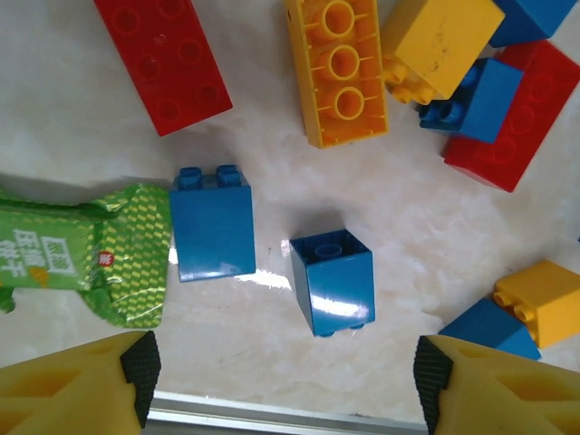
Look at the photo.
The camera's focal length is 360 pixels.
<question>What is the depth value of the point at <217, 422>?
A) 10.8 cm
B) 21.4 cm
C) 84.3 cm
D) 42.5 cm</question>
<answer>B</answer>
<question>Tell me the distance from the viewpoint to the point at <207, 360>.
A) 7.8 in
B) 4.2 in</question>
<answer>A</answer>
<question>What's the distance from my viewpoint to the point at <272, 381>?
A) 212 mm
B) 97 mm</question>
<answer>A</answer>
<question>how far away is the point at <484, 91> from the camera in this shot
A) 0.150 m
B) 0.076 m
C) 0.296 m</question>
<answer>A</answer>
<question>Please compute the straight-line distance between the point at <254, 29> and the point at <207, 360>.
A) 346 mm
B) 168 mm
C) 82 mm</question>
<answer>B</answer>
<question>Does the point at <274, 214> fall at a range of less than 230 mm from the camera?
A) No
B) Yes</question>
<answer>B</answer>
